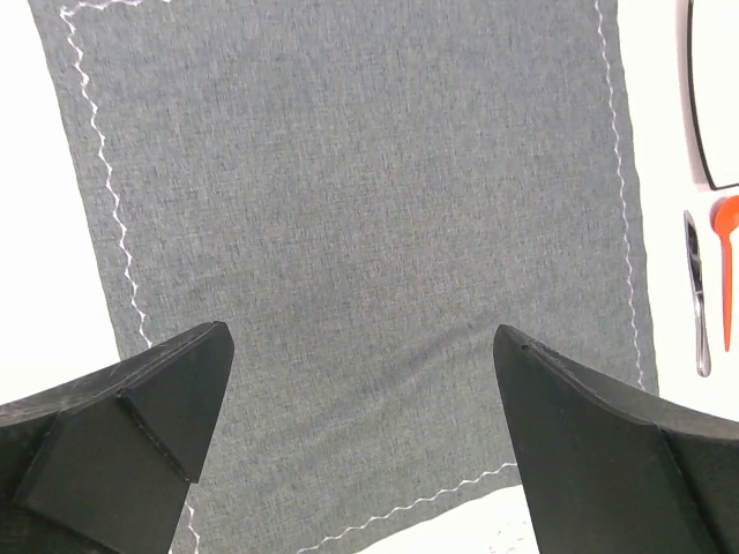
camera range to the spot at 143,365: 10.2 cm
depth at the spot at 277,299: 36.2 cm
distance from camera to the spot at 297,259: 36.5 cm
real distance the spot at 14,375 to the spot at 297,259: 21.4 cm
the spot at 713,224 / the spot at 277,299 distance: 47.7 cm
the spot at 713,224 camera depth: 49.4 cm
the spot at 14,375 depth from viewpoint: 31.2 cm
